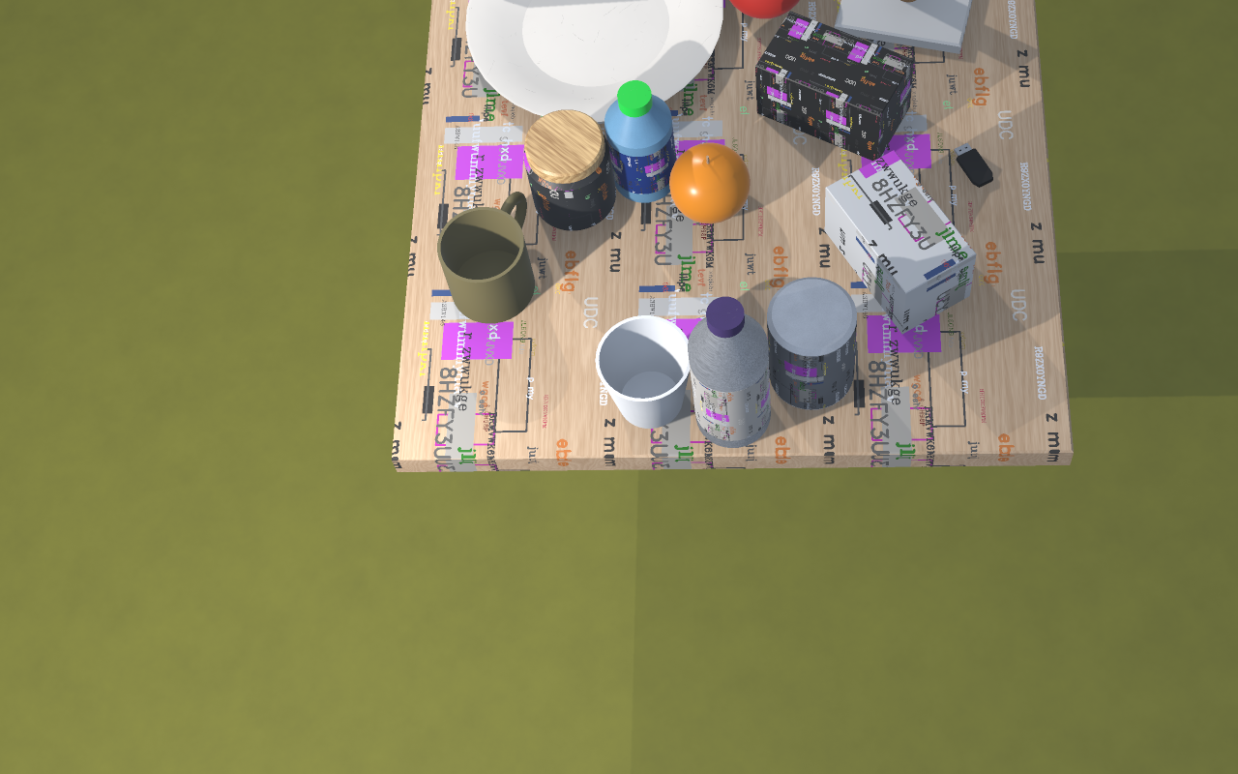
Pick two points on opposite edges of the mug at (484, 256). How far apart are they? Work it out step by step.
True size: about 10.3 cm
Edges: (480, 207), (491, 322)
Size in pixels = sqrt((491 - 480)^2 + (322 - 207)^2) = 116 px
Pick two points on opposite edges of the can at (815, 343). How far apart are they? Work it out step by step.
True size: about 7.1 cm
Edges: (768, 343), (855, 343)
Size in pixels = 855 - 768 = 87 px
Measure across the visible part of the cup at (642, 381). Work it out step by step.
True size: about 9.5 cm
Edges: (642, 315), (642, 427)
Size in pixels = 427 - 315 = 112 px
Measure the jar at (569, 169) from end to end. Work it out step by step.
True size: about 11.0 cm
Edges: (556, 112), (584, 228)
Size in pixels = sqrt((584 - 556)^2 + (228 - 112)^2) = 119 px
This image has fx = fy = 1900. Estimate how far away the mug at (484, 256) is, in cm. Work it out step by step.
Distance from the camera = focal length * true size / size in pixels = 1900 * 10.3 / 116 = 168.7 cm
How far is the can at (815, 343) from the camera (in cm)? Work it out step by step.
Distance from the camera = focal length * true size / size in pixels = 1900 * 7.1 / 87 = 155.1 cm
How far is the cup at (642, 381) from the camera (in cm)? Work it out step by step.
Distance from the camera = focal length * true size / size in pixels = 1900 * 9.5 / 112 = 161.2 cm
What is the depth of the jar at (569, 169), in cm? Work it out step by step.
Distance from the camera = focal length * true size / size in pixels = 1900 * 11.0 / 119 = 175.6 cm
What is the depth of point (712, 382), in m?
1.53
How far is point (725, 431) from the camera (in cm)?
160.7
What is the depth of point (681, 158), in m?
1.70
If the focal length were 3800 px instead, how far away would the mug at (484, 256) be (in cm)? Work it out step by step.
Distance from the camera = focal length * true size / size in pixels = 3800 * 10.3 / 116 = 337.4 cm
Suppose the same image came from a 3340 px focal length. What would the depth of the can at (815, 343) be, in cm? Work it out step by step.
Distance from the camera = focal length * true size / size in pixels = 3340 * 7.1 / 87 = 272.6 cm
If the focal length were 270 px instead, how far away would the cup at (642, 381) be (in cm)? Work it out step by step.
Distance from the camera = focal length * true size / size in pixels = 270 * 9.5 / 112 = 22.9 cm
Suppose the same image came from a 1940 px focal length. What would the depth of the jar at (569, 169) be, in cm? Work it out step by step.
Distance from the camera = focal length * true size / size in pixels = 1940 * 11.0 / 119 = 179.3 cm
